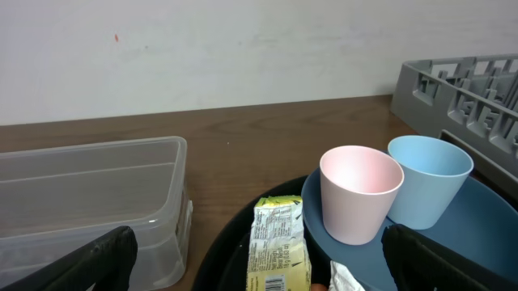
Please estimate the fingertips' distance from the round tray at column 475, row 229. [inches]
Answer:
11.2in
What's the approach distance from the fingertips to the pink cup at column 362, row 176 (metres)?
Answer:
0.171m
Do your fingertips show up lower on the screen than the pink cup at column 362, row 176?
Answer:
yes
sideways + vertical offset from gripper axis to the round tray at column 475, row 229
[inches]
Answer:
right by 8.7in, down by 4.8in
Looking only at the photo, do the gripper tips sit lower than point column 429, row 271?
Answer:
no
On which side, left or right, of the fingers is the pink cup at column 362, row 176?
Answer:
right
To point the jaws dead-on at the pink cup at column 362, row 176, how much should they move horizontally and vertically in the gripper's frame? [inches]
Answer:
right by 4.3in, down by 3.3in
